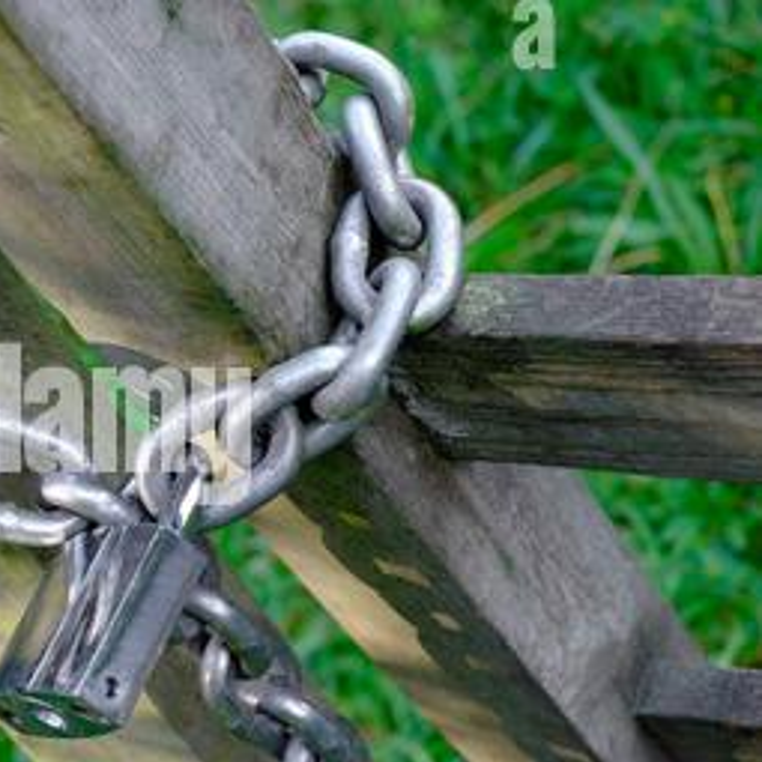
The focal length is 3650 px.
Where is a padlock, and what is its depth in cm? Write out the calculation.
Position in the image: (100, 626)
Opposite edges: (19, 730), (201, 476)
Span in the image = sqrt((201 - 19)^2 + (730 - 476)^2) = 312 px
Real span: about 9.0 cm
Distance = focal length * real span / span in the image = 3650 * 9.0 / 312 = 105.3 cm
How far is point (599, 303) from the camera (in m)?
1.05
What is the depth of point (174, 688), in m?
1.23
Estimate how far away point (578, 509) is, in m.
1.21
